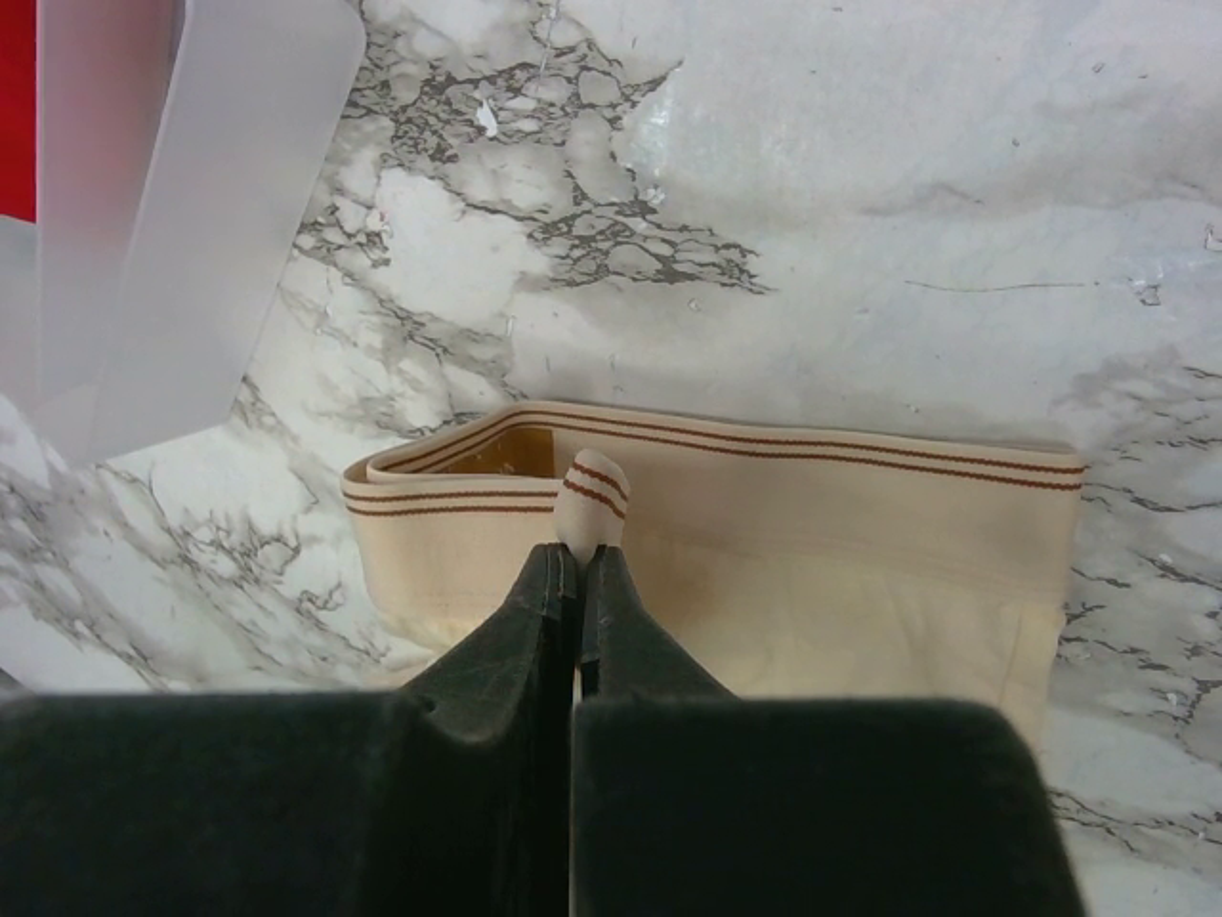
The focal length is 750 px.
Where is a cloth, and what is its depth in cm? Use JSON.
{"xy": [816, 562], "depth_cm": 20.1}
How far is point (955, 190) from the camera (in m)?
0.161
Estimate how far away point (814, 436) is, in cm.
19.1
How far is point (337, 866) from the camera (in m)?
0.031
